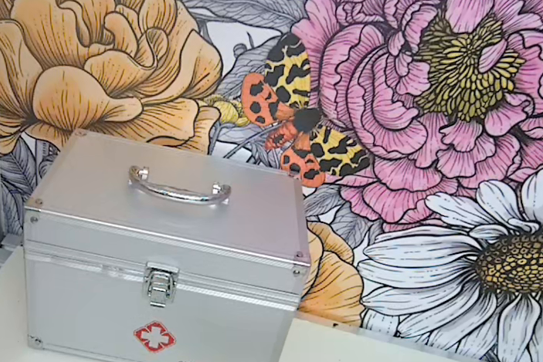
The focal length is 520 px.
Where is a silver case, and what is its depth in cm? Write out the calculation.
Position in the image: (110, 237)
Endpoints: (24, 232), (305, 286)
Span in pixels = √((305 - 24)² + (286 - 232)²) = 286 px
Physical span ≈ 24.9 cm
Depth = focal length · physical span / span in pixels = 520 · 24.9 / 286 = 45.3 cm
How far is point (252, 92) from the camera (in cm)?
53.4
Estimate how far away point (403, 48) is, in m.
0.485
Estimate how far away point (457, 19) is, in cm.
46.4
